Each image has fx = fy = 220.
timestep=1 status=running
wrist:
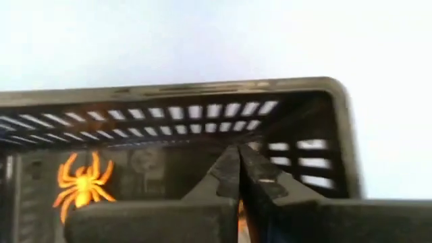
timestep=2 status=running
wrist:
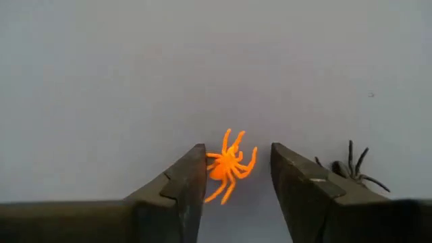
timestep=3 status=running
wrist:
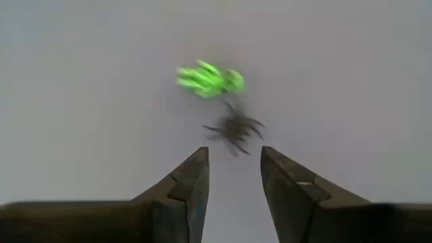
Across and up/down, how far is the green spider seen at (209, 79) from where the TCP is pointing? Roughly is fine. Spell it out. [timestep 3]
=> Left fourteen millimetres, up thirty-three millimetres.
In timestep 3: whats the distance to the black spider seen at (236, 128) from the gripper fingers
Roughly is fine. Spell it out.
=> Thirty-six millimetres.
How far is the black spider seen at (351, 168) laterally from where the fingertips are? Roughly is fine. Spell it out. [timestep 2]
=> Right fifty-two millimetres.
